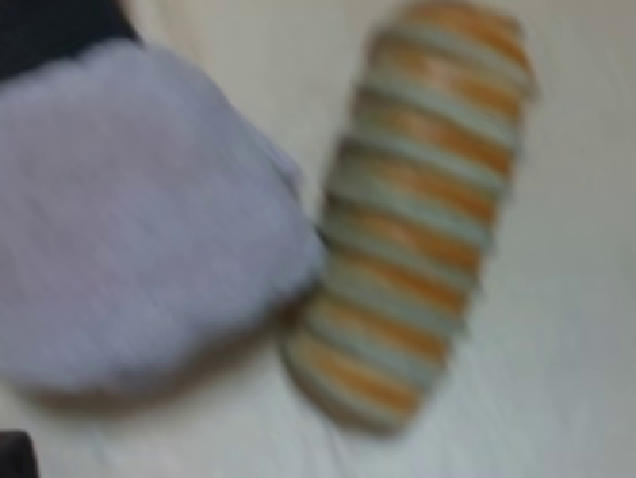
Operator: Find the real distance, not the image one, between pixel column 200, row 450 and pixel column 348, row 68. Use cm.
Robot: ~14.2 cm
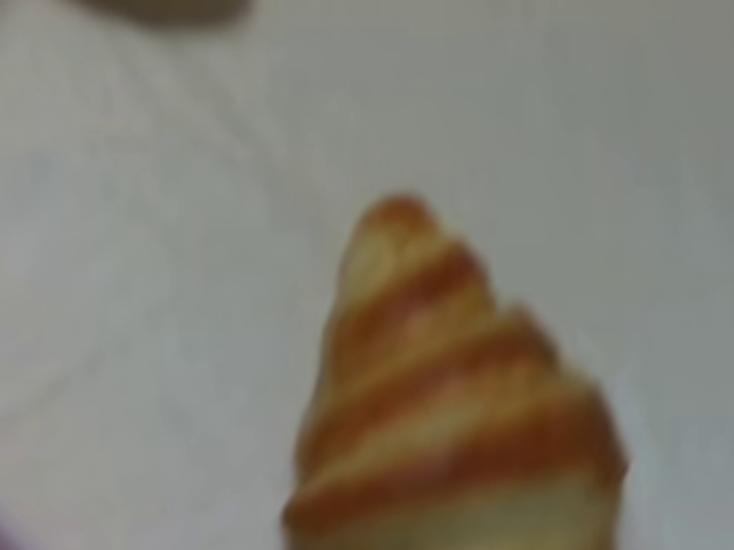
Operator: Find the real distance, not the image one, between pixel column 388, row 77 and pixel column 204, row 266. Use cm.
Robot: ~6.9 cm
